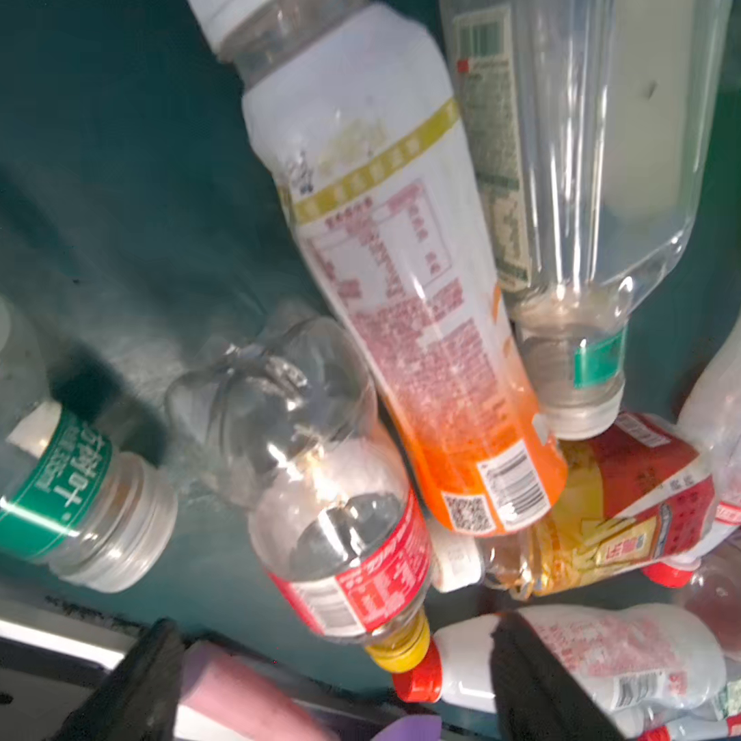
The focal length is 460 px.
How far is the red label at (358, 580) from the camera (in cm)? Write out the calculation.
Actual size ~ 5.1 cm
Endpoints: (299, 615), (428, 540)
Size in pixels = sqrt((428 - 299)**2 + (615 - 540)**2) = 149 px
Depth = focal length * actual size / size in pixels = 460 * 5.1 / 149 = 15.7 cm
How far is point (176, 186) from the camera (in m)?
0.14
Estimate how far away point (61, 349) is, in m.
0.15
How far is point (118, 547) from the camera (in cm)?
14.5
